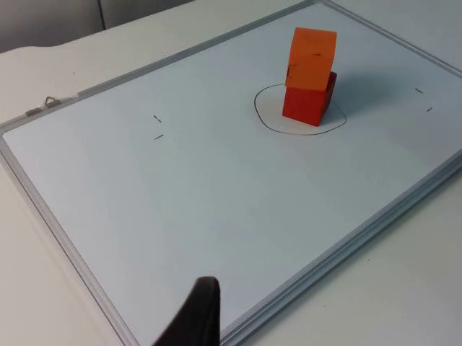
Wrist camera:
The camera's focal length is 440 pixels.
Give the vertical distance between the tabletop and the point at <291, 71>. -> 8.2 centimetres.
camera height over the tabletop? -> 38.2 centimetres.
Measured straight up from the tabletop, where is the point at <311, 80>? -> 7.5 centimetres.
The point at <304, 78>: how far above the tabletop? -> 7.5 centimetres.
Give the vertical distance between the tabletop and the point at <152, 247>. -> 0.0 centimetres.
